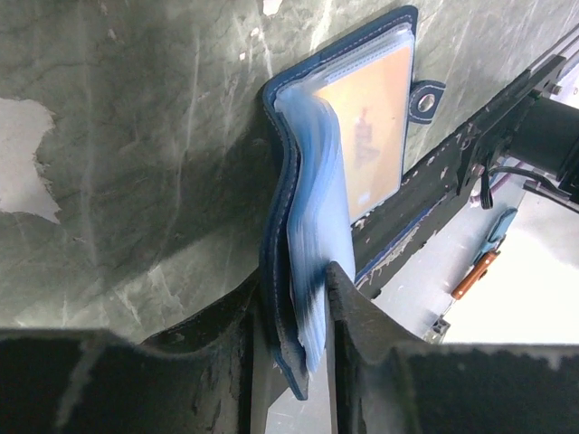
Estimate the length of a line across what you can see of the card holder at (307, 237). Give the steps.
Real span ~ 12.5 cm
Opposite edges: (310, 372), (341, 38)
Apparent span = sqrt((341 - 310)**2 + (372 - 38)**2) = 335 px
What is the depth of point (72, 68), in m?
0.089
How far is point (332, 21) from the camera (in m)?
0.143
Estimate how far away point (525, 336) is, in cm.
81.9
